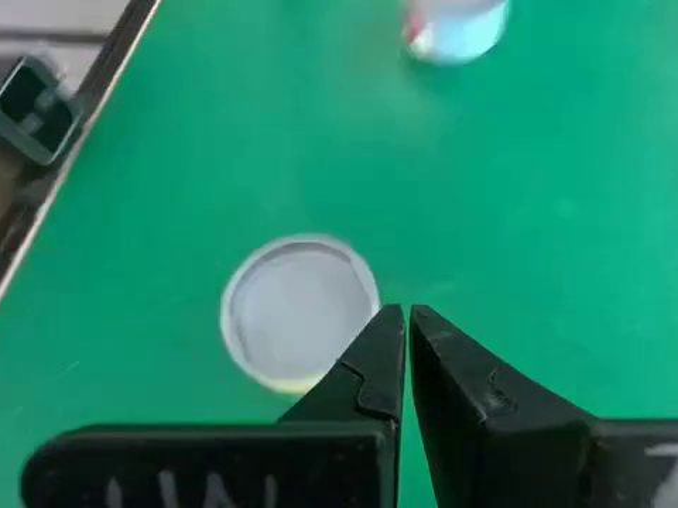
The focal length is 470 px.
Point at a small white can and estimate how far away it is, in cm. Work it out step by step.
Position in the image: (452, 27)
Edges: (404, 31), (502, 31)
Apparent span = 502 - 404 = 98 px
True span: about 5.9 cm
Depth = focal length * true span / apparent span = 470 * 5.9 / 98 = 28.3 cm
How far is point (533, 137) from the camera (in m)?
0.256
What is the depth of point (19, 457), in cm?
19.7
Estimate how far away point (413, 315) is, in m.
0.101
